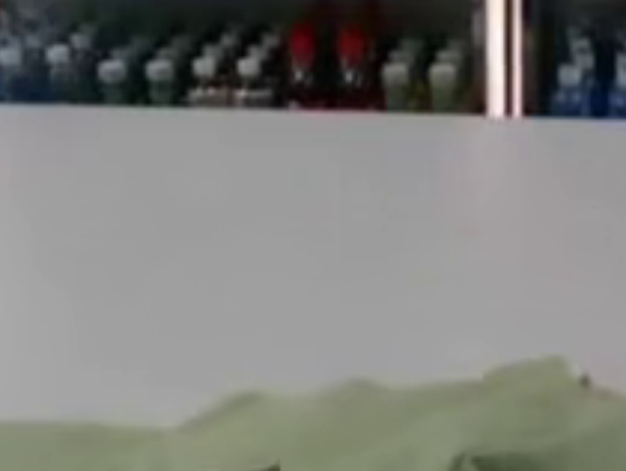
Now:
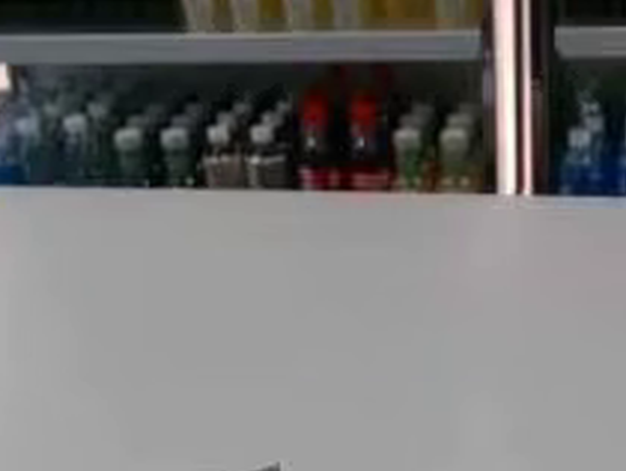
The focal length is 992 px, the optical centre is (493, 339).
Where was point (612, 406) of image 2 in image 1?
[601, 321]
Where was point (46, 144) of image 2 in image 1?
[28, 75]
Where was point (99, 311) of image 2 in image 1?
[92, 227]
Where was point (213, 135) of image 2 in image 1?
[198, 68]
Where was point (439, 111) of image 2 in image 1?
[428, 47]
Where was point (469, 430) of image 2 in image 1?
[461, 342]
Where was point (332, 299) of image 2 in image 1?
[324, 218]
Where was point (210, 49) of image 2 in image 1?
out of view
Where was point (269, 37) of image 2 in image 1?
out of view
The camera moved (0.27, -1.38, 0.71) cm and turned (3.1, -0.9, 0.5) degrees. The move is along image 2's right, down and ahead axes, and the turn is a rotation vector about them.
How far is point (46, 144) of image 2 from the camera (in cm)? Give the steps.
Same point in image 1: (28, 75)
Lens distortion: small
Without the rotation = (28, 75) rotated by (-3.1, 0.9, -0.5) degrees = (51, 137)
Parallax in y = 137 - 144 = -7 px, too small to triangulate
Depth by eye ≈ 150.7 cm
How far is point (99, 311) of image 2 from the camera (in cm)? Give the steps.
Same point in image 1: (92, 227)
Lens distortion: small
Without the rotation = (92, 227) rotated by (-3.1, 0.9, -0.5) degrees = (111, 285)
Parallax in y = 285 - 311 = -26 px
Pixels from centre = 285 - 339 = -54 px
Depth = (focal length · move down - pixels from centre · move ahead) / parallax = (992 · (-1.38) - (-54) · 0.71) / (-26) = (-1368.96 - (-38.34)) / (-26) = -1330.62 / (-26) = 51.2 cm
